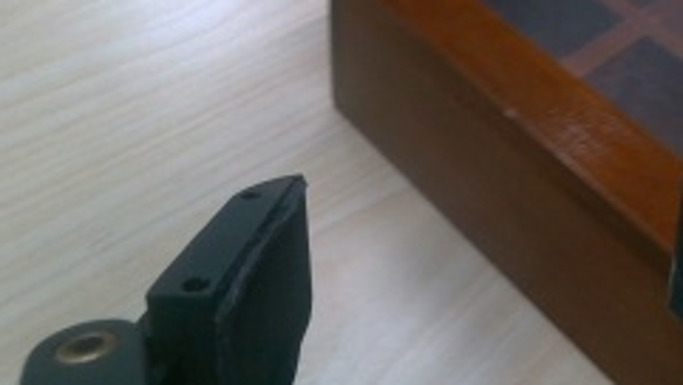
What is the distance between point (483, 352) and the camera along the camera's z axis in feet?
0.56

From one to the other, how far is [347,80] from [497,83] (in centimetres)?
6.5

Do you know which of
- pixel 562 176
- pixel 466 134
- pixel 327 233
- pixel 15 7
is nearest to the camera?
pixel 562 176

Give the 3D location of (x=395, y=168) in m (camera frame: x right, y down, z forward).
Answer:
(0.019, -0.008, 0.206)

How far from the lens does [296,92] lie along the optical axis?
22.6 cm

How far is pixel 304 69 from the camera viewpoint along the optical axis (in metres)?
0.23

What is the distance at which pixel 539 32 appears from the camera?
0.17 metres

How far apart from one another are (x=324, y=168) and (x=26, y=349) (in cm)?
9.6

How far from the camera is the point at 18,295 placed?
184 millimetres

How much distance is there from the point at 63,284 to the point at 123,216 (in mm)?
25

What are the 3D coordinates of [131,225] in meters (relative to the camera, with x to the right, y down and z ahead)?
(-0.062, 0.010, 0.196)

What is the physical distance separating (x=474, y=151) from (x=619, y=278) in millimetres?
50

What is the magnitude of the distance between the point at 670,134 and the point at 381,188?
0.09m

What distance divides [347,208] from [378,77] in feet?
0.14

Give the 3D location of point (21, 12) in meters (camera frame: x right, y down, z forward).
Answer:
(-0.118, -0.068, 0.247)

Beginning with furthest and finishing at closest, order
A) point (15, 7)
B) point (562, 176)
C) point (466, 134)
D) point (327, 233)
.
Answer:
point (15, 7) → point (327, 233) → point (466, 134) → point (562, 176)

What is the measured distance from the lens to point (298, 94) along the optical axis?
225 millimetres

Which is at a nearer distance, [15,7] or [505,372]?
[505,372]

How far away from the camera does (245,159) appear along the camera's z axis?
209mm

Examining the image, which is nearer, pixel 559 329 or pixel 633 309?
pixel 633 309

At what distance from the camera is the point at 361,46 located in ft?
0.60

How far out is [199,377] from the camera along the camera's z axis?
0.232 feet
